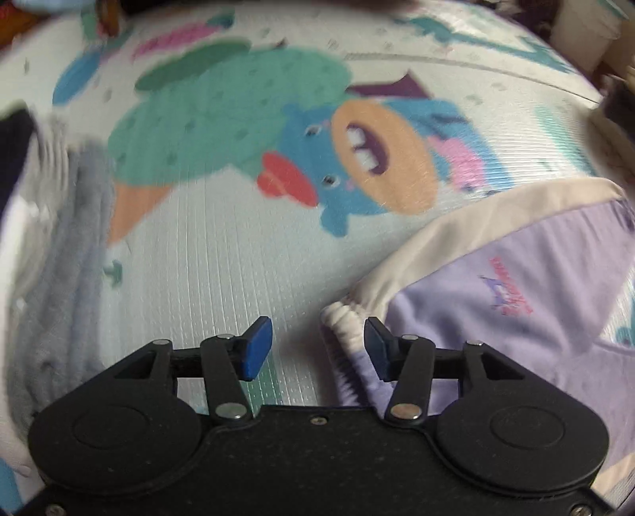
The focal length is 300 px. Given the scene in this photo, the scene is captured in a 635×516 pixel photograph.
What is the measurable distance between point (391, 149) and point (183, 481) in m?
0.31

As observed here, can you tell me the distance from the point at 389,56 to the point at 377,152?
25.0cm

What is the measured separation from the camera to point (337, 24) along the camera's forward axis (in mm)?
442

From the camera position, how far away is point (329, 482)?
4.2 cm

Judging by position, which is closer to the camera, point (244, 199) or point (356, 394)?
point (356, 394)

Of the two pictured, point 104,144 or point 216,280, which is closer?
point 216,280

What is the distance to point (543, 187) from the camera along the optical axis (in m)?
0.26

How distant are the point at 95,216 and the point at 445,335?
29.9 cm

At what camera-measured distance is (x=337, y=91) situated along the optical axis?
1.087ft

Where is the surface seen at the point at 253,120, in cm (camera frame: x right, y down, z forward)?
(-7.4, -15.6, 30.2)

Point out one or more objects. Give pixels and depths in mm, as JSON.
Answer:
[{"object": "play mat", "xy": [222, 254], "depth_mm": 234}]

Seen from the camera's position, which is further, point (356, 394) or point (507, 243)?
point (507, 243)

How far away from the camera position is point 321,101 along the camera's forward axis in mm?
321

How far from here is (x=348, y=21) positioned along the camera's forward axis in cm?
45.5

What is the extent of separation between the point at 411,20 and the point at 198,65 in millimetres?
487

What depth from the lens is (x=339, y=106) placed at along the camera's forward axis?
1.042ft

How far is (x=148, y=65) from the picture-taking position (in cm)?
37.9

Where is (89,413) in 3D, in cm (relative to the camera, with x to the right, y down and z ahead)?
(-5.4, 3.6, 4.7)
